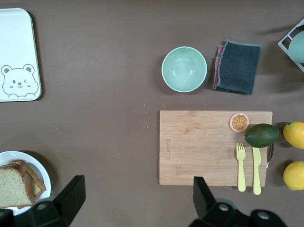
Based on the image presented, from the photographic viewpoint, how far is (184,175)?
22.60 inches

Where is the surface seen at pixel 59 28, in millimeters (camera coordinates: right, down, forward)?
(-280, -256, 542)

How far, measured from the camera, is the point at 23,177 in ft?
1.81

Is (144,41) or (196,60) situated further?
(144,41)

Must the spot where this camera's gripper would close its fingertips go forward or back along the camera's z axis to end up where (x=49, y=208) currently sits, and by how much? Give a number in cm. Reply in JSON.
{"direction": "back", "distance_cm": 5.9}

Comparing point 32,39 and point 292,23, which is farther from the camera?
point 32,39

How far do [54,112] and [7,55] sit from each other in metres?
0.22

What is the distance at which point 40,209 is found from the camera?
0.333 feet

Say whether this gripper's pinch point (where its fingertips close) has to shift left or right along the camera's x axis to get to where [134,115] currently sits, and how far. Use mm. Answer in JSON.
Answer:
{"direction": "left", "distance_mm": 46}

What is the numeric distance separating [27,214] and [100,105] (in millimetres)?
485

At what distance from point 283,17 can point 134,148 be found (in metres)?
0.57

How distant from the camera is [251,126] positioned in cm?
53.9

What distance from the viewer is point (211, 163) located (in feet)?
1.85

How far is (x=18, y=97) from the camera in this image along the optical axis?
57.2 centimetres

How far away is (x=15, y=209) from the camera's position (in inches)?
23.86

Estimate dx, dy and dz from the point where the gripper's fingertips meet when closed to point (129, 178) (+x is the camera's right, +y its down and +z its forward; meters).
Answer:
(-0.067, 0.151, 0.436)

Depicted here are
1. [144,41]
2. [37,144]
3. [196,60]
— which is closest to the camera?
[196,60]

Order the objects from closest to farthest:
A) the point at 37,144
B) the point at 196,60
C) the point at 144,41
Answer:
the point at 196,60, the point at 144,41, the point at 37,144

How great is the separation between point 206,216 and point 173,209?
1.894 ft

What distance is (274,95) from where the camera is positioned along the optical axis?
1.771 ft

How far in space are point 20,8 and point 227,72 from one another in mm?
624

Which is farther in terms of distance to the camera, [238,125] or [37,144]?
[37,144]

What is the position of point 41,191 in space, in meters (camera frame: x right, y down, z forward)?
(-0.357, 0.249, 0.581)

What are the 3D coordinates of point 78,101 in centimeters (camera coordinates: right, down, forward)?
(-23.2, -4.0, 57.0)

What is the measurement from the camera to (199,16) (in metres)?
0.52

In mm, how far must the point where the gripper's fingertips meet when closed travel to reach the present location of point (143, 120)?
408

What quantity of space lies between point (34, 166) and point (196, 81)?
56.7 centimetres
